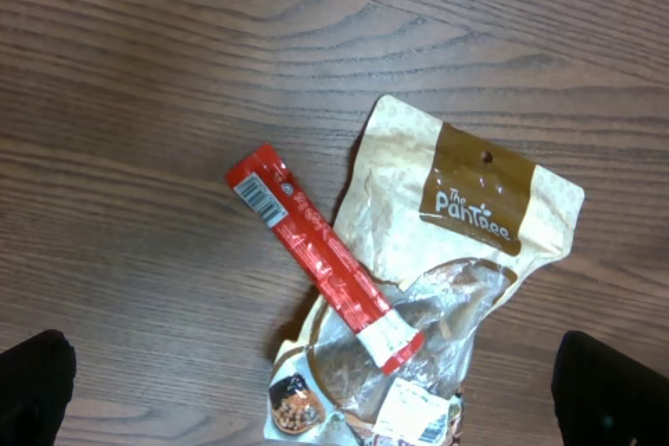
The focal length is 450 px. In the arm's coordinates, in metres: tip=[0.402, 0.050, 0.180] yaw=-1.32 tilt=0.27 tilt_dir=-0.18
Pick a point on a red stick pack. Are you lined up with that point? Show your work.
Red stick pack: at (260, 177)
Going straight down, the gripper lands at: (271, 192)
Gap right in the picture ≈ -0.007 m
Gap up in the picture ≈ 0.009 m
Picture right, in the arm's axes = (cos(yaw), sin(yaw)) = (cos(-1.32), sin(-1.32)) = (0.248, -0.969)
Picture up, in the arm's axes = (-sin(yaw), cos(yaw)) = (0.969, 0.248)
Move = gap right × picture right + gap up × picture up = -0.007 × (0.248, -0.969) + 0.009 × (0.969, 0.248) = (0.007, 0.009) m
New position = tip + move = (0.402, 0.050) + (0.007, 0.009) = (0.409, 0.059) m
Distance to move = √(0.007² + 0.009²) = 0.011 m
Lined up (within 0.02 m)? 0.011 < 0.02, so yes
